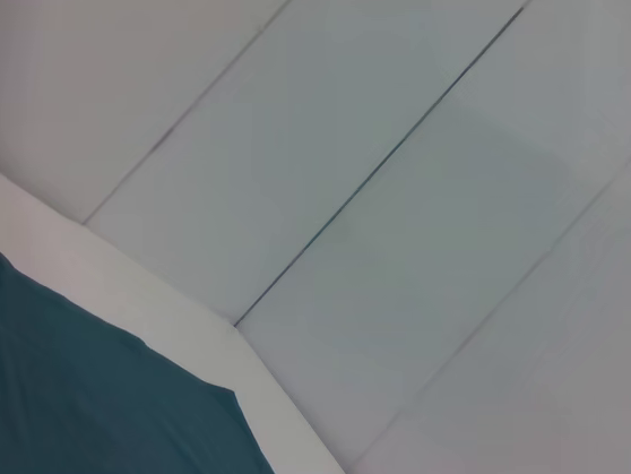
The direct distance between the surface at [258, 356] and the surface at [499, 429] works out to 47 cm.
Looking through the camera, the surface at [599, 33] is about 119 cm away.
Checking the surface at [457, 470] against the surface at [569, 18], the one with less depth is the surface at [457, 470].
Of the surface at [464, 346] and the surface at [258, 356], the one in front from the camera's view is the surface at [464, 346].
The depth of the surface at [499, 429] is 98 cm.
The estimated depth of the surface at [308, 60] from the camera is 112 cm.
